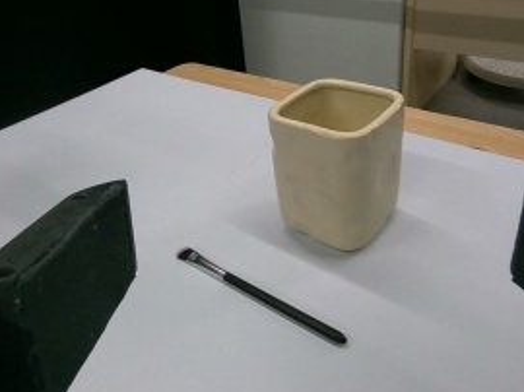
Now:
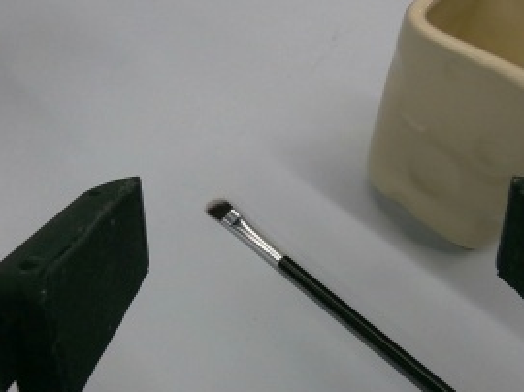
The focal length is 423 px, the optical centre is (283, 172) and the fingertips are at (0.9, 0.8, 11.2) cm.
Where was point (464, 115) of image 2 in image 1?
[306, 159]
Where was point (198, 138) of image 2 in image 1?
[171, 216]
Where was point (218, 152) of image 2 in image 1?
[185, 222]
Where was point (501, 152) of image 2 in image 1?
[330, 175]
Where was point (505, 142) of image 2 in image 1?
[327, 168]
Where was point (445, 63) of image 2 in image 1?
[288, 133]
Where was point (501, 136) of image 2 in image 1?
[324, 165]
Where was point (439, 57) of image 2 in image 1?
[285, 131]
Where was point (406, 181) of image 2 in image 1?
[298, 210]
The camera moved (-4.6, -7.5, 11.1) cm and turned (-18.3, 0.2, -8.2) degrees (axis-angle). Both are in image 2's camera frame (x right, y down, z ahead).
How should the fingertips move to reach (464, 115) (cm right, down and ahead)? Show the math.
Same point in image 1: (306, 159)
Lens distortion: small
Corrected for the turn = (306, 159) rotated by (18.3, -0.2, 8.2) degrees = (318, 22)
Shift in x = 318 − 464 = -146 px
Pixels from centre = 318 − 283 = 35 px
Depth = (focal length × move right − pixels from centre × move ahead) / shift = (423 × (-4.6) − 35 × 11.1) / (-146) = (-1945.8 − 388.5) / (-146) = -2334.3 / (-146) = 16.0 cm
Right of the camera = (x − centre x) × depth / focal length = (464 − 283) × 16.0 / 423 = 6.8 cm
Down from the camera = (y − centre y) × depth / focal length = (115 − 172) × 16.0 / 423 = -2.2 cm
From the fingertips = (right, down, depth) − fingertips = (6.8, -2.2, 16.0) − (0.9, 0.8, 11.2) = (5.9, -3.0, 4.8) cm
Between the fingers? no
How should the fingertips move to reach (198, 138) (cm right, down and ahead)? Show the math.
Same point in image 1: (171, 216)
Lens distortion: small
Corrected for the turn = (171, 216) rotated by (18.3, -0.2, 8.2) degrees = (171, 63)
Shift in y = 63 − 138 = -75 px
Pixels from centre = 63 − 172 = -109 px
Depth = (focal length × move down − pixels from centre × move ahead) / shift = (423 × (-7.5) − (-109) × 11.1) / (-75) = (-3172.5 − (-1209.9)) / (-75) = -1962.6 / (-75) = 26.2 cm
Right of the camera = (x − centre x) × depth / focal length = (198 − 283) × 26.2 / 423 = -5.3 cm
Down from the camera = (y − centre y) × depth / focal length = (138 − 172) × 26.2 / 423 = -2.1 cm
From the fingertips = (right, down, depth) − fingertips = (-5.3, -2.1, 26.2) − (0.9, 0.8, 11.2) = (-6.2, -2.9, 15.0) cm
Between the fingers? no
